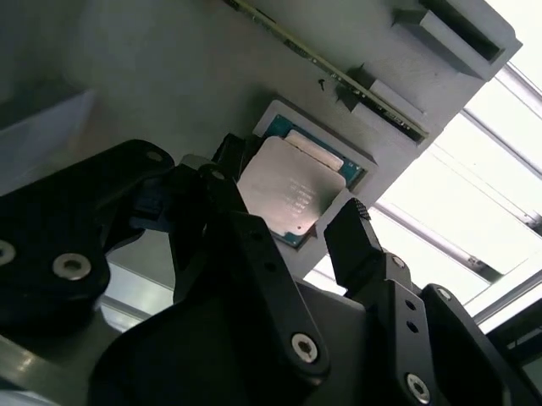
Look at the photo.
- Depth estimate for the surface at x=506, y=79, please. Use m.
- 0.149 metres
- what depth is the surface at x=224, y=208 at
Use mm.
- 97 millimetres
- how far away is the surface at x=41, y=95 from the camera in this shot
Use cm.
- 12.8 centimetres
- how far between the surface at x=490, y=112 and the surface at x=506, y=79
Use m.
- 0.016 metres
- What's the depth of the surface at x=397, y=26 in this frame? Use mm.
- 133 millimetres
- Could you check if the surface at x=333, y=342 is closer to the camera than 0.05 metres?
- nope
